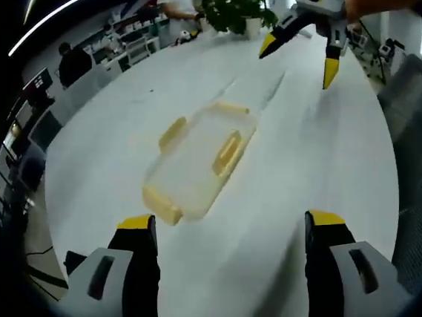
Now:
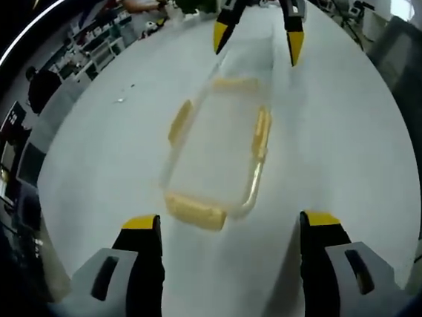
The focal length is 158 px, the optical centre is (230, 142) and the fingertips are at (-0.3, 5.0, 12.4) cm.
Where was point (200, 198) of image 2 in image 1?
[166, 196]
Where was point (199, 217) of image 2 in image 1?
[161, 210]
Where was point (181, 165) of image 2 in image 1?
[163, 168]
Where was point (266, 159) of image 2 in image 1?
[231, 177]
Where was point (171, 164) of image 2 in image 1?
[156, 165]
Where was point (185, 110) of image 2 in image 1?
[178, 124]
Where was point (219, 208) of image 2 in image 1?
[176, 207]
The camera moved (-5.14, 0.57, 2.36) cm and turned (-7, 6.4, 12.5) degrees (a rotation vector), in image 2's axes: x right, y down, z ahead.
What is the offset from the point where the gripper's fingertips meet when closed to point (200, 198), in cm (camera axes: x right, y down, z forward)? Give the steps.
Match in image 1: (166, 196)
Lens distortion: too large to triangulate
Depth by eye ≈ 15.2 cm
Right of the camera ≈ -3.1 cm
Down from the camera ≈ 5.8 cm
From the fingertips = (right, down, depth) - fingertips = (-3.1, 5.8, 15.2) - (-0.3, 5.0, 12.4) = (-2.8, 0.8, 2.8) cm
If I closed now, would that point be between the fingertips? no
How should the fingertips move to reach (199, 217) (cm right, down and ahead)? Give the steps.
Match in image 1: (161, 210)
Lens distortion: too large to triangulate
Depth by eye ≈ 13.4 cm
Right of the camera ≈ -2.9 cm
Down from the camera ≈ 7.1 cm
From the fingertips = (right, down, depth) - fingertips = (-2.9, 7.1, 13.4) - (-0.3, 5.0, 12.4) = (-2.6, 2.1, 1.0) cm
If I closed now, would that point be between the fingertips? no
